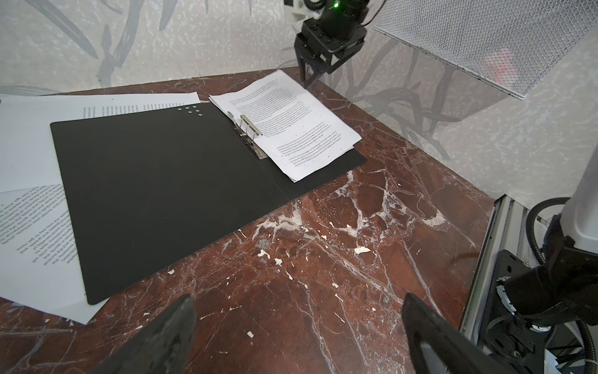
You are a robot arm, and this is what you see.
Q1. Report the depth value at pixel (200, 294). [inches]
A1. 9.3

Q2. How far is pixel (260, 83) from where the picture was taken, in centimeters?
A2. 55.8

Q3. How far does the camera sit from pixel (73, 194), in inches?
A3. 10.7

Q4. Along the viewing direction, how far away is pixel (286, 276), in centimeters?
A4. 27.2

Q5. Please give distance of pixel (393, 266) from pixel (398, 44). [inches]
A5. 22.2

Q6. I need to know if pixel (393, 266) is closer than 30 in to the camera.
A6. yes

